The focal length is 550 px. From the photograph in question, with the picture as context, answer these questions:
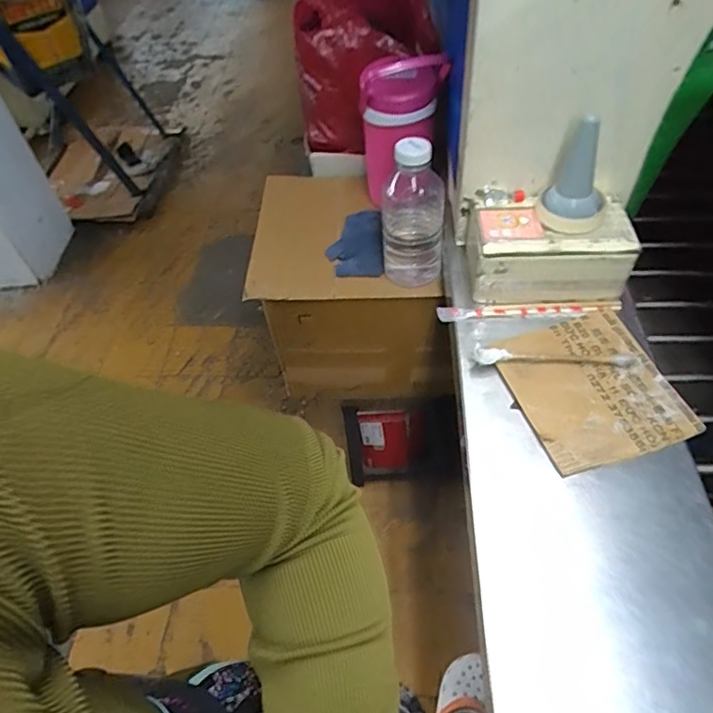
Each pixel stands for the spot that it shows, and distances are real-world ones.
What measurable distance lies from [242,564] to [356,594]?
0.065 metres

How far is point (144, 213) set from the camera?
2.413 m

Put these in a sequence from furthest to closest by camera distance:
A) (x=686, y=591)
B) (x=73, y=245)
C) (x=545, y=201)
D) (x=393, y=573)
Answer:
(x=73, y=245)
(x=393, y=573)
(x=545, y=201)
(x=686, y=591)

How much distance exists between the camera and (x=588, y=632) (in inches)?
19.76

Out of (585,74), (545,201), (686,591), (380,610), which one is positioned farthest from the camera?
(545,201)

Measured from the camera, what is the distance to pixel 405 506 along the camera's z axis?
1.430 meters

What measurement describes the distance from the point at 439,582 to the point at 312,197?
0.972 meters

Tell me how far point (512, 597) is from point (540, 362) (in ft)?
0.920

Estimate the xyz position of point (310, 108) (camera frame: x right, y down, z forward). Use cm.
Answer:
(-9.4, -50.2, 111.6)

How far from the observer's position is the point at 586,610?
51.4cm

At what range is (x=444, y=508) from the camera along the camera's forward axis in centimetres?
142.2

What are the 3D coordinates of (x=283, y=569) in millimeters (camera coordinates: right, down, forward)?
(-38, 110, 285)

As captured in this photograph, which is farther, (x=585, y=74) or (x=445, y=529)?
(x=445, y=529)

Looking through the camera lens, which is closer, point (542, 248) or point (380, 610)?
point (380, 610)

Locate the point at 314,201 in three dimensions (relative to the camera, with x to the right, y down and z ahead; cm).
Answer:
(-8.3, -30.9, 110.0)

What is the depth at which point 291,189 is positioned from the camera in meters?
1.115

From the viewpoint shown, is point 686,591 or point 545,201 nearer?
point 686,591

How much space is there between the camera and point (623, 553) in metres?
0.538

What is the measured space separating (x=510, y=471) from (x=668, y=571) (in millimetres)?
169

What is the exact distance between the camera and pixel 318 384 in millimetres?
1110

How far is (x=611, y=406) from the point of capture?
25.03 inches

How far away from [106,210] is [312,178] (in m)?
1.723

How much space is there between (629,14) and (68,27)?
2.060 metres
